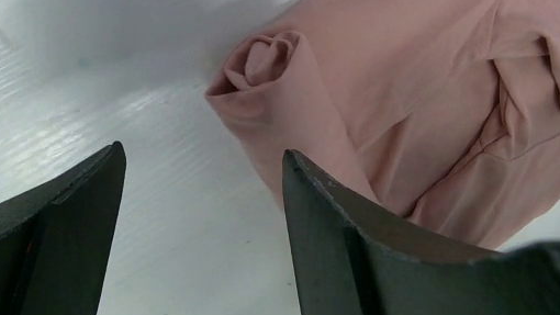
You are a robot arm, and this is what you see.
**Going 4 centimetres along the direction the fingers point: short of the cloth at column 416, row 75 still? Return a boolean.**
True

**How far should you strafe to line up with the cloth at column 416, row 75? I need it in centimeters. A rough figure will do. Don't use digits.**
Right: eleven centimetres

